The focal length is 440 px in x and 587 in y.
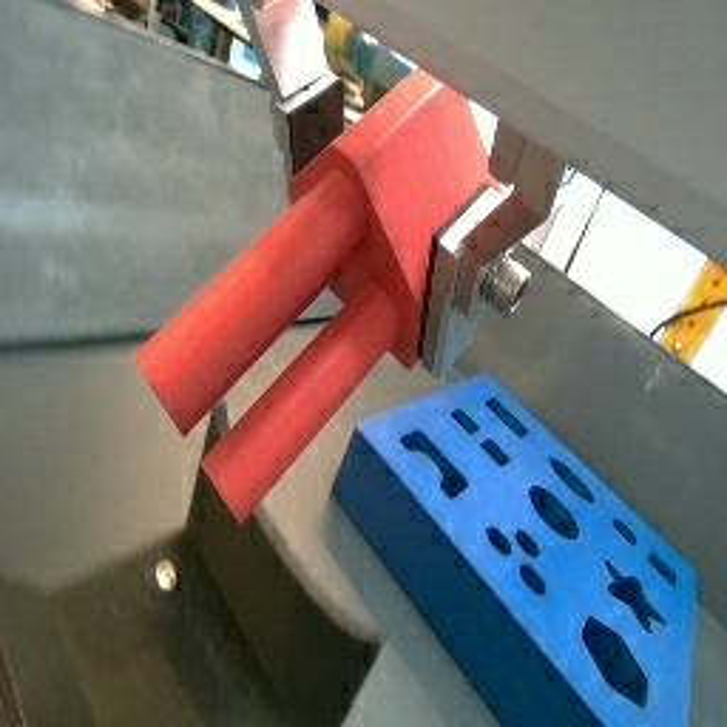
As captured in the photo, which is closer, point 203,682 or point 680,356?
point 203,682

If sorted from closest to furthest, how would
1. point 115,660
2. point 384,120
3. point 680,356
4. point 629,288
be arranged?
point 384,120, point 115,660, point 680,356, point 629,288

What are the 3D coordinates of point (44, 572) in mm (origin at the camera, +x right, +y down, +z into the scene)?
(-151, 76, 212)

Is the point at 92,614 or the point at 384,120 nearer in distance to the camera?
the point at 384,120

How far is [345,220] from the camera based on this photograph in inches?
4.38

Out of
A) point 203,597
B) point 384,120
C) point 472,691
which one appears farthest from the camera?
point 472,691

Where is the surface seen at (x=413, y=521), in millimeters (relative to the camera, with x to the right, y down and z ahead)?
(38, 78, 290)

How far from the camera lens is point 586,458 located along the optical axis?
512mm

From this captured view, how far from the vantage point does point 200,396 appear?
9.9cm

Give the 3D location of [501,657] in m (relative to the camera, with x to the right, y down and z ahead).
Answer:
(0.086, 0.130, 0.258)

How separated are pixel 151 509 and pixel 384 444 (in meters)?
0.152

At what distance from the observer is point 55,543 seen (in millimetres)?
223

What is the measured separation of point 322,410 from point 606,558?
314 millimetres

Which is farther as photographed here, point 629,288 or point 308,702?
point 629,288

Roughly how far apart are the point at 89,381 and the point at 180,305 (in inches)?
3.87

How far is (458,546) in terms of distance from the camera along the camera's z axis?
272 mm

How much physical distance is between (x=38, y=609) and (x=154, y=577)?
0.050 metres

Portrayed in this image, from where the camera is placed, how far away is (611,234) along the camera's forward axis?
1893 millimetres

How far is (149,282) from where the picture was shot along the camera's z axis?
0.367 m

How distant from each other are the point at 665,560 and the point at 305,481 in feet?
1.017

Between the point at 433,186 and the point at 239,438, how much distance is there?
7.0 centimetres

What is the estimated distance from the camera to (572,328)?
52.8cm

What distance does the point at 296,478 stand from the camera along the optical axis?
331 millimetres
